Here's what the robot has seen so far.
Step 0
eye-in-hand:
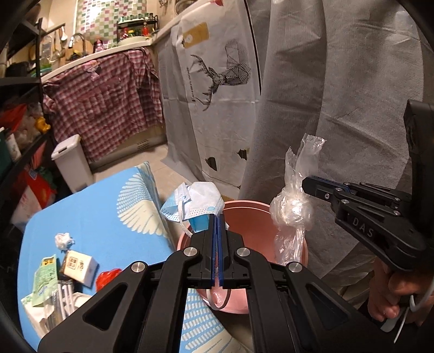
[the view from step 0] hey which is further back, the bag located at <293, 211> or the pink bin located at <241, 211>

The pink bin

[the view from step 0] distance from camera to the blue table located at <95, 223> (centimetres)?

28.3 centimeters

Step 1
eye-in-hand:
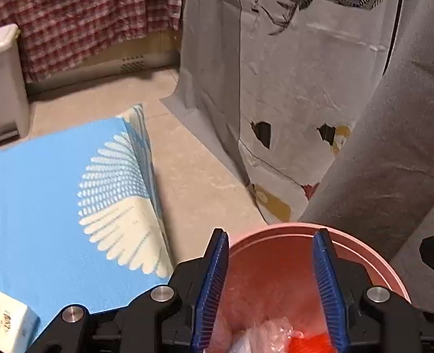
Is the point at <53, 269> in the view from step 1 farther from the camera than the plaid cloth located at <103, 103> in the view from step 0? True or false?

False

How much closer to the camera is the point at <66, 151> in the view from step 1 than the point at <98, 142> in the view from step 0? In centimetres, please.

49.9 centimeters

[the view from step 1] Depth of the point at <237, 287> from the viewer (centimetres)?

39.3 centimeters

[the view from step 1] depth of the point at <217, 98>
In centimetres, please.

79.8 centimeters

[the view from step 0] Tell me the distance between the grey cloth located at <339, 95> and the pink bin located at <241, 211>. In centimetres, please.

31.6 centimeters

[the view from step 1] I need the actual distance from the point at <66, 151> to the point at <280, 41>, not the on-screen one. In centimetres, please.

36.0 centimeters

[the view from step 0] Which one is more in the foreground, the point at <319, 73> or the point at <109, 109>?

The point at <319, 73>

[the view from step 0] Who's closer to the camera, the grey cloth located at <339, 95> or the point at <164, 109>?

The grey cloth located at <339, 95>

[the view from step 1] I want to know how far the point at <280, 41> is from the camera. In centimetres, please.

43.7 centimeters

